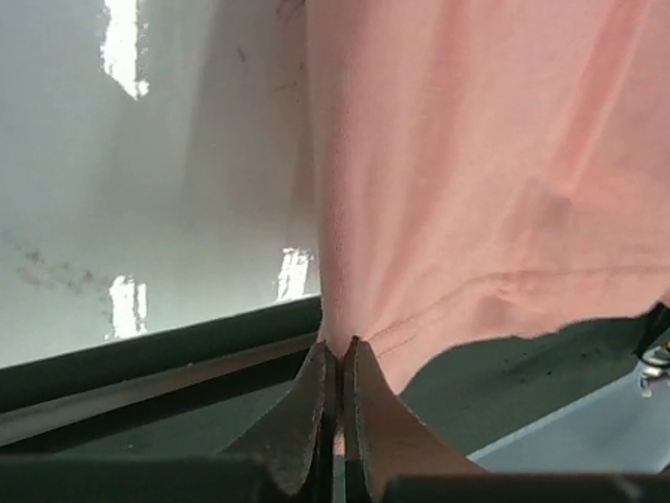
Distance of the cloth @ x=518, y=147 from the lens? Roughly is fine.

About 0.20 m

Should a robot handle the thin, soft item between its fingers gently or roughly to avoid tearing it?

Gently

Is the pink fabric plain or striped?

Plain

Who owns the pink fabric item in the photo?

Can't tell from the photo

how far is it the surface at x=85, y=282 to the cloth @ x=518, y=147
Roughly is fine.

About 0.14 m

Taking 0.07 m as the threshold, is the surface at x=60, y=71 beyond it from the camera?

Yes

Find the real distance, not the image one, between the surface at x=575, y=424 and the surface at x=483, y=51. Roughly is fine.

About 0.36 m

